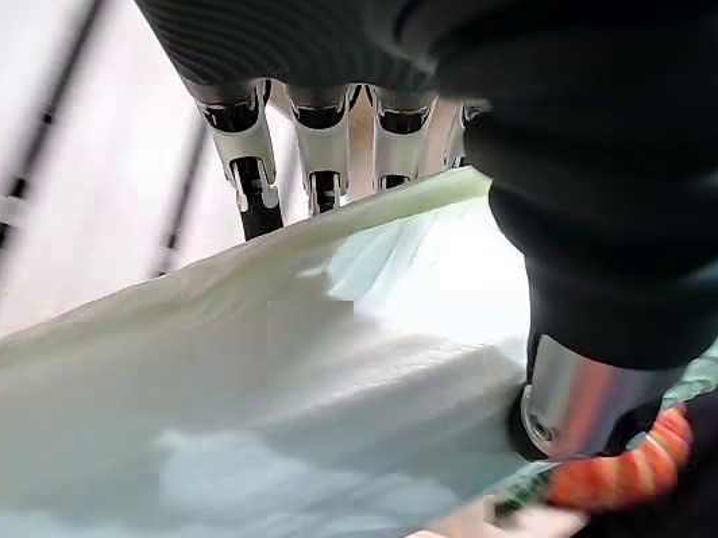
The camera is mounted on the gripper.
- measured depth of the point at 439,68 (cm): 6
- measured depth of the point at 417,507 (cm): 11
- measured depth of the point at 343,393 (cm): 10
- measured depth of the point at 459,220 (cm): 12
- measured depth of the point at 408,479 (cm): 10
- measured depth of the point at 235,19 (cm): 7
